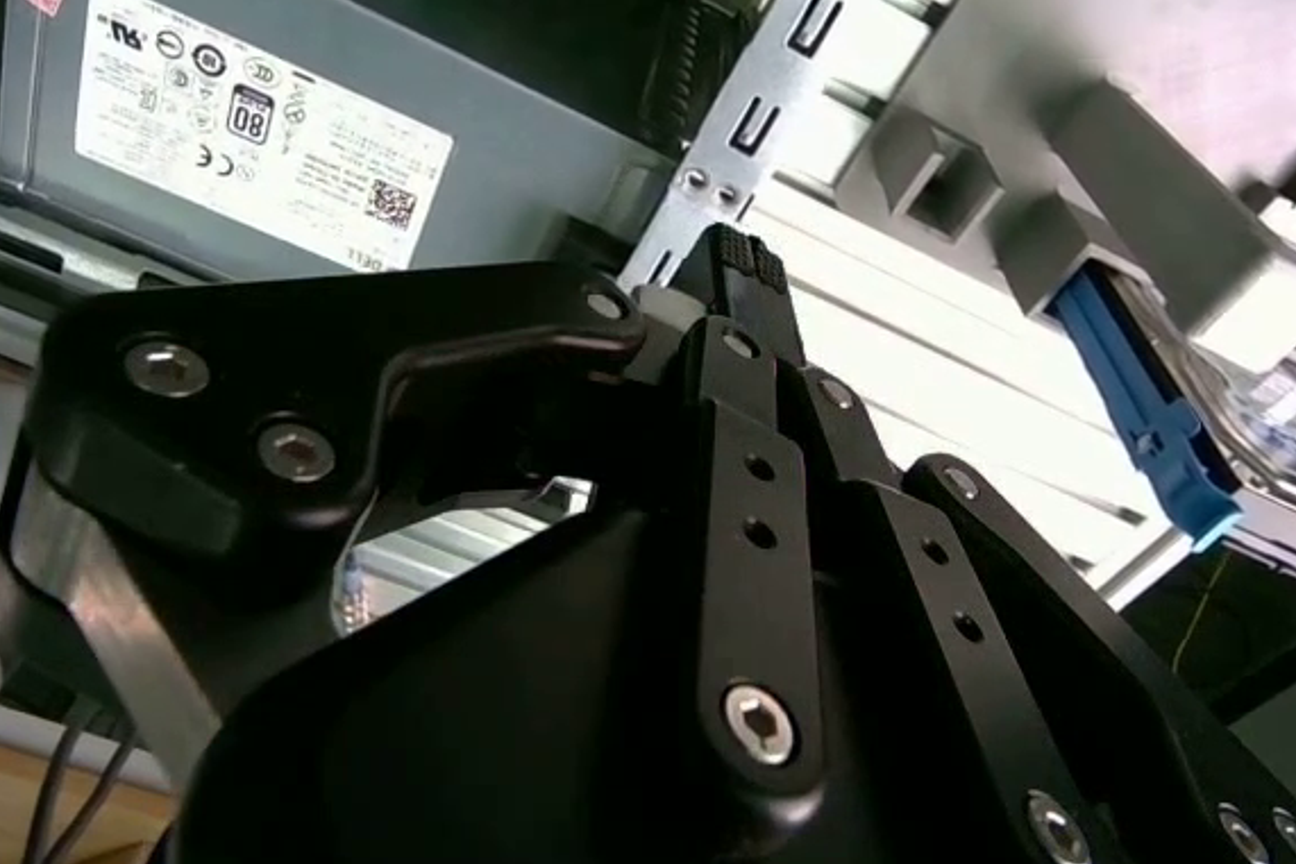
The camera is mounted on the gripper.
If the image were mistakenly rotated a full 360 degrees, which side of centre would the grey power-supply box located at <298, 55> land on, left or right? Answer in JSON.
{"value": "left"}

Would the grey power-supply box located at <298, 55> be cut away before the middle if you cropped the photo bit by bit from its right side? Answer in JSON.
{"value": "no"}

